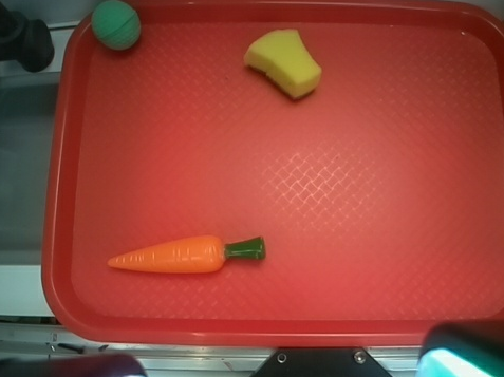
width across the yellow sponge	0.039 m
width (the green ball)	0.043 m
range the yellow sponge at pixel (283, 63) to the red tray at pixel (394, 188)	0.134 m
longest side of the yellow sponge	0.062 m
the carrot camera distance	0.258 m
